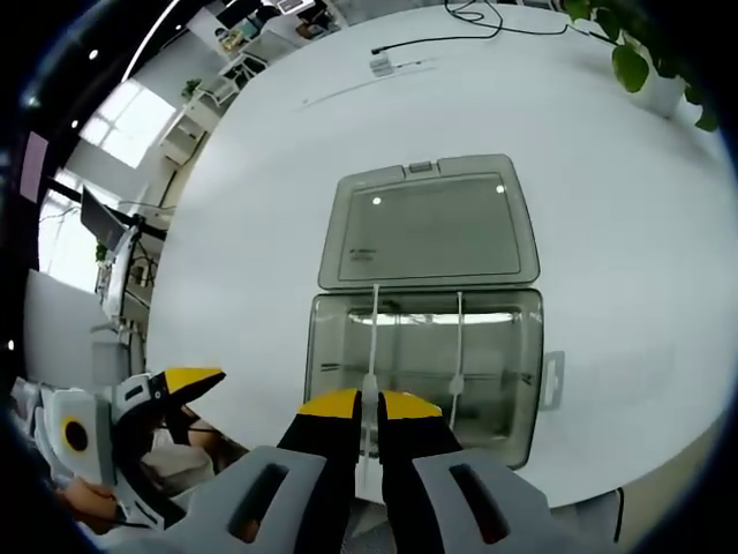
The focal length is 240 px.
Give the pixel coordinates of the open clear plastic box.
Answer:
(513, 387)

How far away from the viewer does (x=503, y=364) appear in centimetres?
15.7

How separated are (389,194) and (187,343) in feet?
1.344

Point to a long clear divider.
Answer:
(371, 335)

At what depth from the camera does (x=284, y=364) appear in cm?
23.7

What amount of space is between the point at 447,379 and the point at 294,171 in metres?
0.323

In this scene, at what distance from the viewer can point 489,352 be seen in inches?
6.46

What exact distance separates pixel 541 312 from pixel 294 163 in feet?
1.163

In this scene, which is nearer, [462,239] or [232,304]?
[462,239]

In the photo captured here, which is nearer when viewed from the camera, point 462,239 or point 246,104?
point 462,239

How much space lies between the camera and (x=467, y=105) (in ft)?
0.753

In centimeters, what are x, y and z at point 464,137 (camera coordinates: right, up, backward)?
(10.3, 15.8, -22.0)

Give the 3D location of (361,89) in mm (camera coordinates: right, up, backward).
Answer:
(-15, 327, -320)

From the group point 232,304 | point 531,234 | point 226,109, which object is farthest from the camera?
point 226,109

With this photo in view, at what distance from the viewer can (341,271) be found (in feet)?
0.651

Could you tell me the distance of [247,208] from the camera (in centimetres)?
34.1

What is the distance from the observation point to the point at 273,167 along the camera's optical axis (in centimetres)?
34.3

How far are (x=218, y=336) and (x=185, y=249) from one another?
0.273 meters

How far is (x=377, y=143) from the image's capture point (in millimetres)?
265
